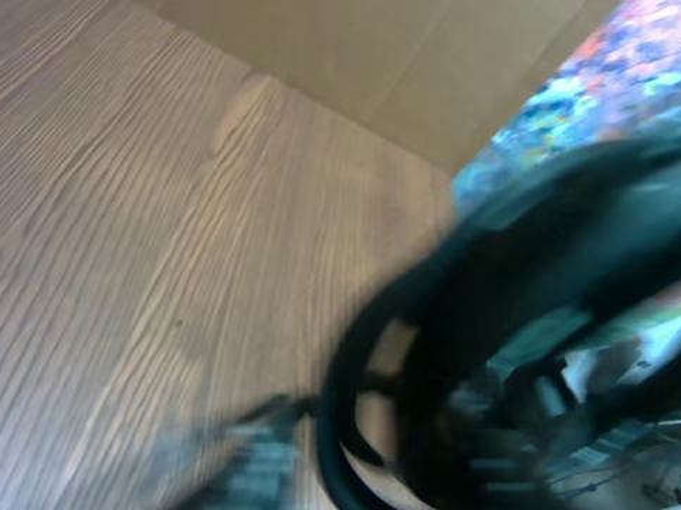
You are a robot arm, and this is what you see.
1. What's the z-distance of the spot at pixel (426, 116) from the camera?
about 0.836 metres
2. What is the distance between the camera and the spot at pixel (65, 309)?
about 0.421 metres
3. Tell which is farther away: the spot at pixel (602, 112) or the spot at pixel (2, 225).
the spot at pixel (602, 112)
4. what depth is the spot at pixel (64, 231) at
about 0.463 metres
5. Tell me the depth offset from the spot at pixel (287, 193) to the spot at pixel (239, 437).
about -0.222 metres
